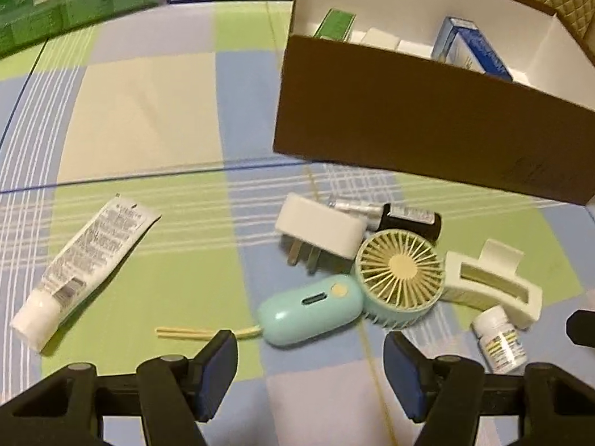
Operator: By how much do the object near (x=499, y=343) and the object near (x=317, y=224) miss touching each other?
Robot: Approx. 10.0 centimeters.
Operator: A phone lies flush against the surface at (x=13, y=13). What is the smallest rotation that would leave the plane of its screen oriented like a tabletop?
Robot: Approx. 90 degrees.
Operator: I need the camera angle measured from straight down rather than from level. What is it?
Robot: Approx. 36 degrees.
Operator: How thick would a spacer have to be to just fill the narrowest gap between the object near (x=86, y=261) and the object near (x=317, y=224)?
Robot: Approx. 9.3 centimeters.
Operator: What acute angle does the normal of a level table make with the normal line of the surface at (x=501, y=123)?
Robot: Approx. 89 degrees.
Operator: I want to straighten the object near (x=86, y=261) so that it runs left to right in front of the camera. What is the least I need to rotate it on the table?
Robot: Approx. 65 degrees.
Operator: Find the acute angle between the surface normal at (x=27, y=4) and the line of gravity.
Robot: Approx. 88 degrees.
